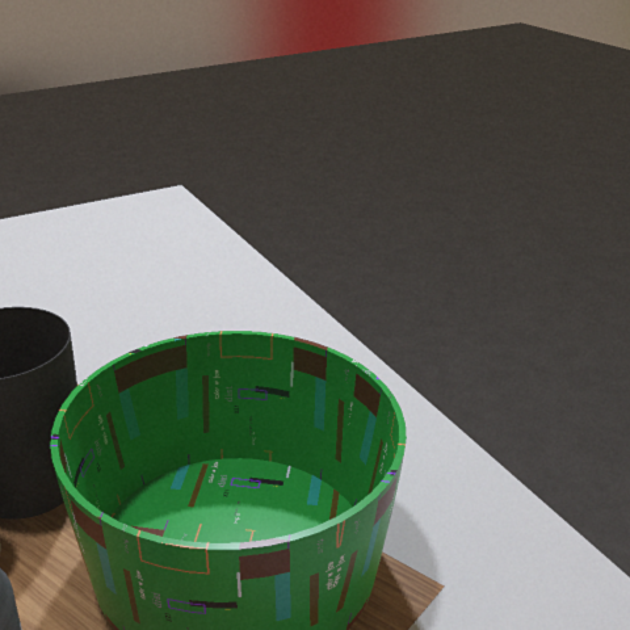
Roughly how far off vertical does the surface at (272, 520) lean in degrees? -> 90
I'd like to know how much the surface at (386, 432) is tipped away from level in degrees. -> 85
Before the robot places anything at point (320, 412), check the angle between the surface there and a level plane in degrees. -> 84
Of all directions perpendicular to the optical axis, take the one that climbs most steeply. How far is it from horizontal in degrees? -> 60
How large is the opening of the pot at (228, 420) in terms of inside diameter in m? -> 0.195
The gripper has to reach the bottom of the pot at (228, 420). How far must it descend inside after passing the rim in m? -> 0.099
